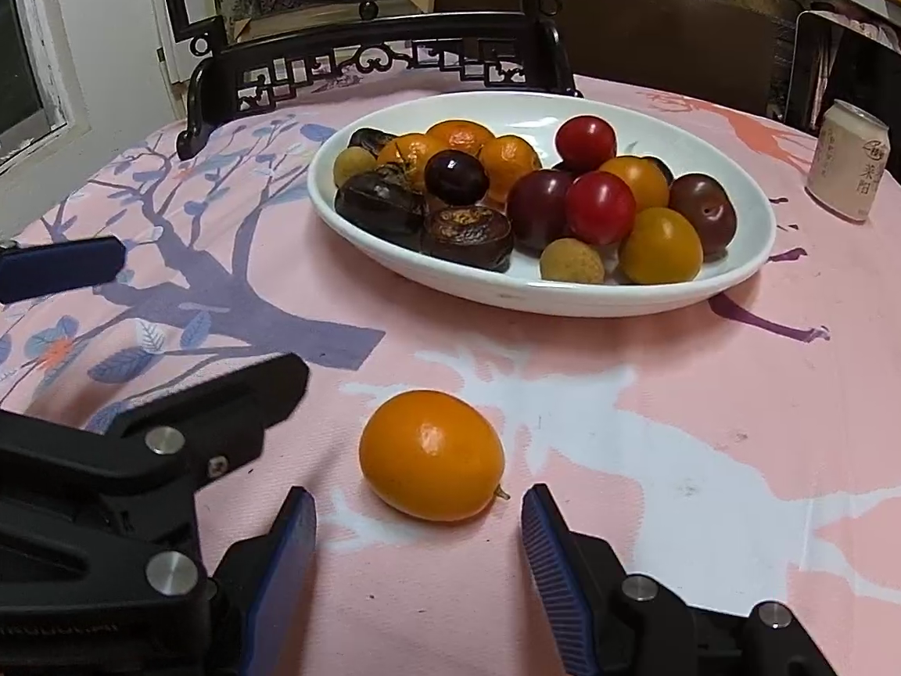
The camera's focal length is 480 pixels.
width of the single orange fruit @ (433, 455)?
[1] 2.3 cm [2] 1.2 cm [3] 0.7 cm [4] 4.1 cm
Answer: [4] 4.1 cm
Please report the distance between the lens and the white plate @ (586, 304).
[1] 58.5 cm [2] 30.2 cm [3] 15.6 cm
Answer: [3] 15.6 cm
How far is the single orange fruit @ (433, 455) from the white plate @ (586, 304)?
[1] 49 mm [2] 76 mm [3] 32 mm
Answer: [2] 76 mm
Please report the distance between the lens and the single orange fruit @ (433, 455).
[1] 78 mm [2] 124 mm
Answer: [2] 124 mm
